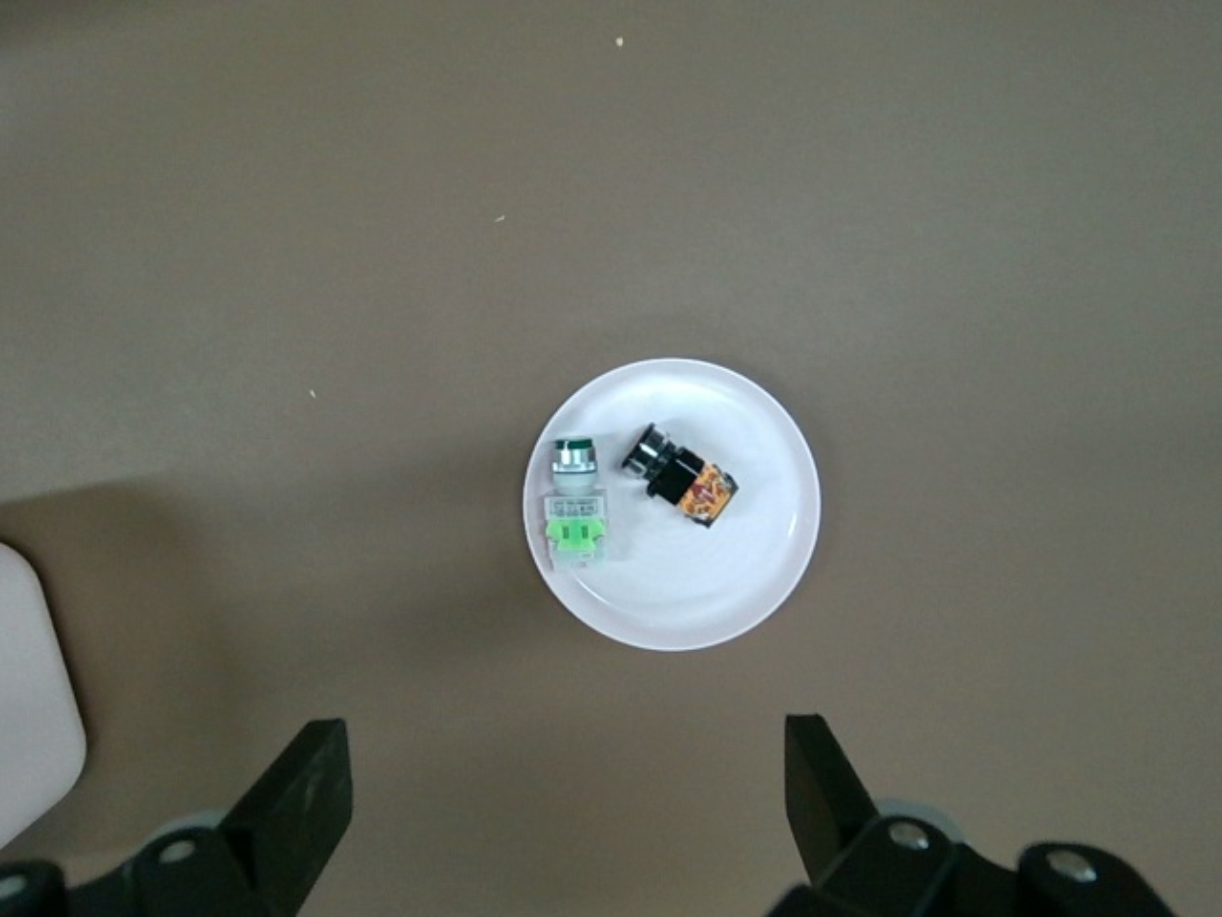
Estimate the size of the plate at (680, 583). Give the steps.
Physical span ≈ 18.6 cm
Edge pixels: (524, 505), (820, 505)
Span in the image = 820 - 524 = 296 px
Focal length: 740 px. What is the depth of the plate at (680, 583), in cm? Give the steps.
Depth = focal length × physical span / span in the image = 740 × 18.6 / 296 = 46.5 cm
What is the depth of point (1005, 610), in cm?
47.2
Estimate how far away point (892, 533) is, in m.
0.471
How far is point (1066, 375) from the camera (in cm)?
45.3
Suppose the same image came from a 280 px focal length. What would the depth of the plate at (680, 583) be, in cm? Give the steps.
Depth = focal length × physical span / span in the image = 280 × 18.6 / 296 = 17.6 cm
